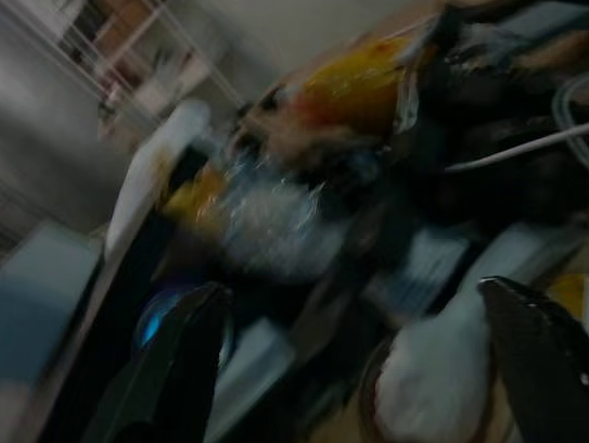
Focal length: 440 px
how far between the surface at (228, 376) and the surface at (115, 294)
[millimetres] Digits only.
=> 79
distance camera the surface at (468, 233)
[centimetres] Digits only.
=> 24.1
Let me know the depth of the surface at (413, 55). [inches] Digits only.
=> 10.6
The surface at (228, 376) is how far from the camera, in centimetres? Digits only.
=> 25.2
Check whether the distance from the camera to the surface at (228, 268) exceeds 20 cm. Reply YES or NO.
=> YES
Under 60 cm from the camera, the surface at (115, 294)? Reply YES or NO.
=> YES
